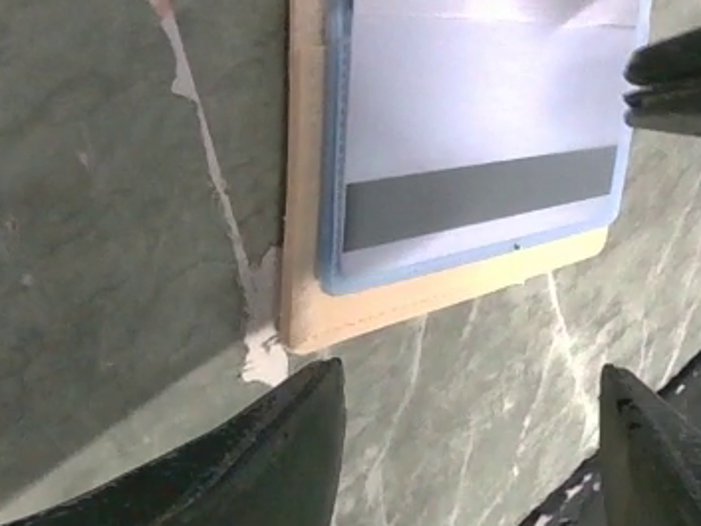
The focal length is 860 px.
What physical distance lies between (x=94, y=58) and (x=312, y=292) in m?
0.06

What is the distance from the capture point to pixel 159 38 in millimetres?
135

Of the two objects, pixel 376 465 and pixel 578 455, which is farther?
pixel 578 455

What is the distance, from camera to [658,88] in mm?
147

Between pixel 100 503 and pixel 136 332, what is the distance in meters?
0.06

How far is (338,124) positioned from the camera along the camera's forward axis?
15.2cm

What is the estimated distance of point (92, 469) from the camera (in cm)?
15.5

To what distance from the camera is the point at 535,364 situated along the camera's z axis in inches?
9.26

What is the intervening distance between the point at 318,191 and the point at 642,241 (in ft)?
0.43

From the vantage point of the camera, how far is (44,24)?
0.12 metres

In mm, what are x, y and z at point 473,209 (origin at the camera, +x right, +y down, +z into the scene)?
(26, -11, 178)

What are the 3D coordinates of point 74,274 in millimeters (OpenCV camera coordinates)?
(-41, 2, 140)

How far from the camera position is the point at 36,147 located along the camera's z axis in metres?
0.13

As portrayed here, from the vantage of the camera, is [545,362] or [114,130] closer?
[114,130]

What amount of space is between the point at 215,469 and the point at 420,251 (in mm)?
84

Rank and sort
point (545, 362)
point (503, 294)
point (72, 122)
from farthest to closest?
point (545, 362) → point (503, 294) → point (72, 122)

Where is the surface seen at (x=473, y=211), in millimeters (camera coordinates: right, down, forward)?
(26, -11, 178)

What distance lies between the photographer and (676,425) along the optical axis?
0.10 metres

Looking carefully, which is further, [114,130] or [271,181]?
[271,181]

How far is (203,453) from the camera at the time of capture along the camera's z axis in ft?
0.34

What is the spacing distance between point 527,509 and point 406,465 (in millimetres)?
70

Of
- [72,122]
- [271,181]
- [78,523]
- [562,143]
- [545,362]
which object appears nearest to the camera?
[78,523]

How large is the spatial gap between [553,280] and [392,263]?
7.4 cm
